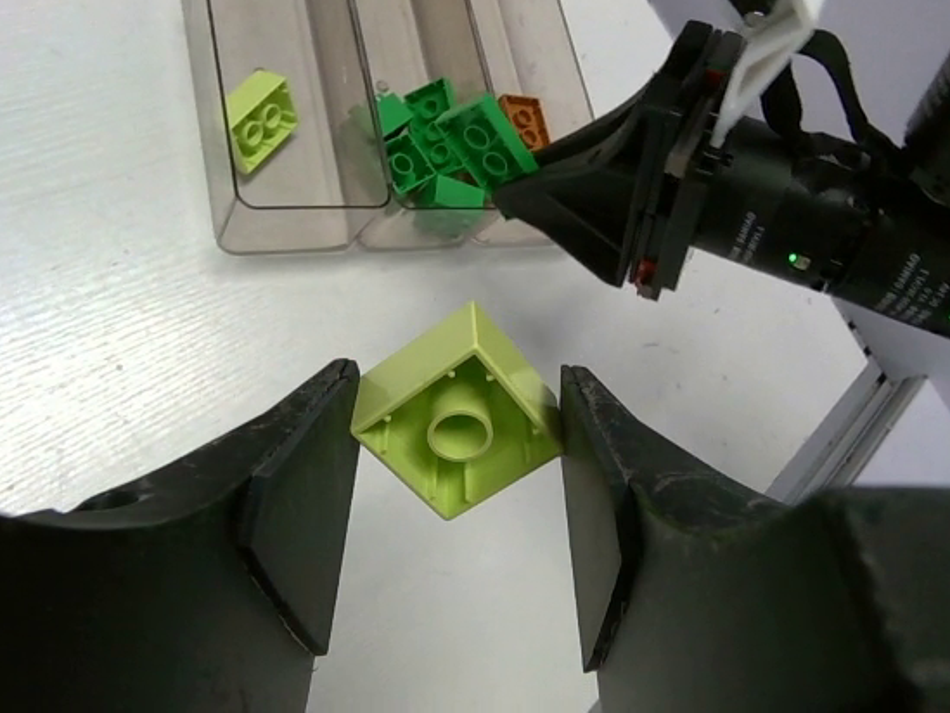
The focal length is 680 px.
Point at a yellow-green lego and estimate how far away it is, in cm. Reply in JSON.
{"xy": [457, 414], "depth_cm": 13.2}
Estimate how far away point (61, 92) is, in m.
0.342
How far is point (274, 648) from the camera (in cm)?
8.9
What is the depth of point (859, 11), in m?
0.565
